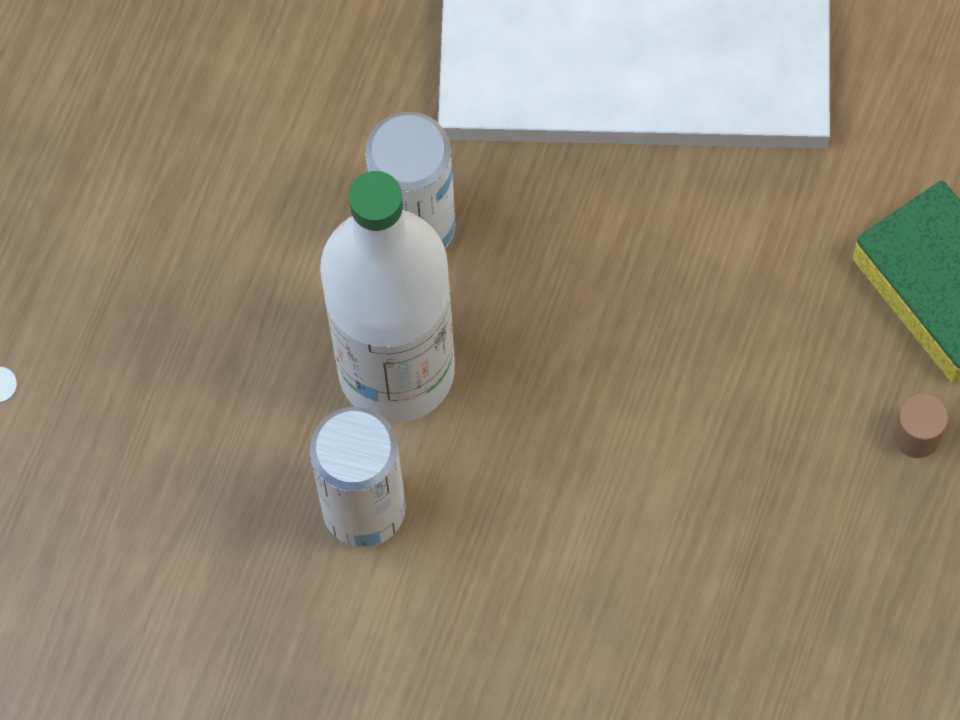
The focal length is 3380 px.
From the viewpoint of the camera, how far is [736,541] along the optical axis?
215.3 cm

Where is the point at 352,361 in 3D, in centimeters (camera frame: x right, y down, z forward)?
(-7.9, 0.1, 209.0)

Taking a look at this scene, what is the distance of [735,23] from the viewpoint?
224.7 centimetres

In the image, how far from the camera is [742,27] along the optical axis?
2245 mm

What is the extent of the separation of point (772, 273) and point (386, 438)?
1.048 feet

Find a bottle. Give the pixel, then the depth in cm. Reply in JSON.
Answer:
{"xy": [388, 304], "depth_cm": 199.3}

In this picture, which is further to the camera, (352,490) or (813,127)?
(813,127)

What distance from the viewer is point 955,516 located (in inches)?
84.90

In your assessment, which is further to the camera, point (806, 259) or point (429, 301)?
point (806, 259)

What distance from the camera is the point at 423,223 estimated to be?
2016 mm

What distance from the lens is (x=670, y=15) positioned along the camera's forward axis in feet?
7.379

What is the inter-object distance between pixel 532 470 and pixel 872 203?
29.0cm

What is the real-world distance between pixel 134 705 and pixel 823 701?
0.432 m

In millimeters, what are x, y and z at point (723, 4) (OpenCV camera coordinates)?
(162, -236, 2251)

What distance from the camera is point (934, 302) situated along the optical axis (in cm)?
216.4

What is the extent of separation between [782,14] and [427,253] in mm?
382

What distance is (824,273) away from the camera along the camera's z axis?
2211mm
